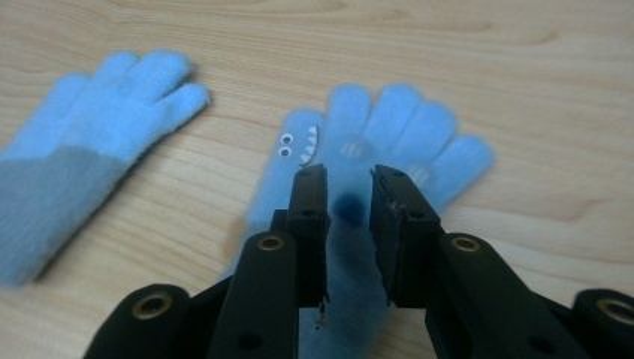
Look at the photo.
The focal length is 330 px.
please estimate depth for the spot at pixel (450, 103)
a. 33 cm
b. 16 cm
b
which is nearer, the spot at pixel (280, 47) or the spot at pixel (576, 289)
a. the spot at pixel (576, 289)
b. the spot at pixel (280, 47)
a
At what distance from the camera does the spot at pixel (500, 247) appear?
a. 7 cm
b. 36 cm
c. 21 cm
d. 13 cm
d
